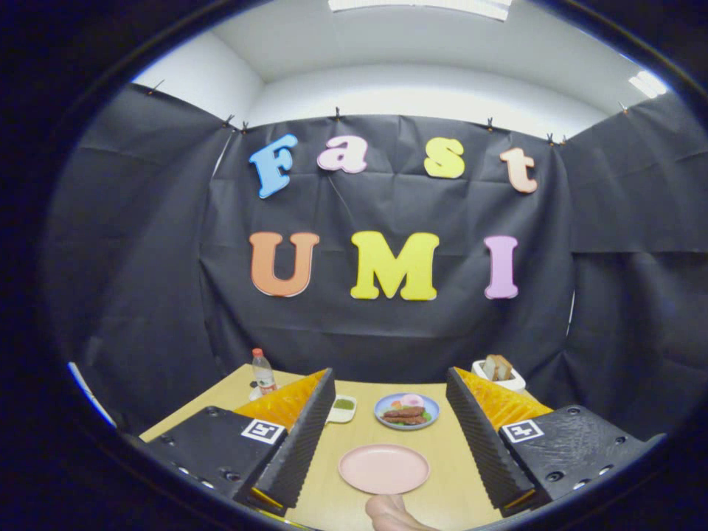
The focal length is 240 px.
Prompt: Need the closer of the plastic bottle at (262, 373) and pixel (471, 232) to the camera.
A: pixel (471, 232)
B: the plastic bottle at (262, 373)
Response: B

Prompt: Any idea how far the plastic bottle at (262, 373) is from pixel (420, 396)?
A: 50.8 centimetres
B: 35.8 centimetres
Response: A

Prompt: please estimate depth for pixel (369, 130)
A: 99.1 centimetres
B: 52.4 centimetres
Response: A

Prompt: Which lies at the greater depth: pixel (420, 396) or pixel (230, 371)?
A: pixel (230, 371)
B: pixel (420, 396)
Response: A

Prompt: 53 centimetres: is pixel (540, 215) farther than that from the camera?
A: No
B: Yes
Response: B

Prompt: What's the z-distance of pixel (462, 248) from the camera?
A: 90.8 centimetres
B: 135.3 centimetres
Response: A

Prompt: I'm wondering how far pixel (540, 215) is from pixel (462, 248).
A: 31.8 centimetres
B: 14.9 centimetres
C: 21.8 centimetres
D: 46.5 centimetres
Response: D

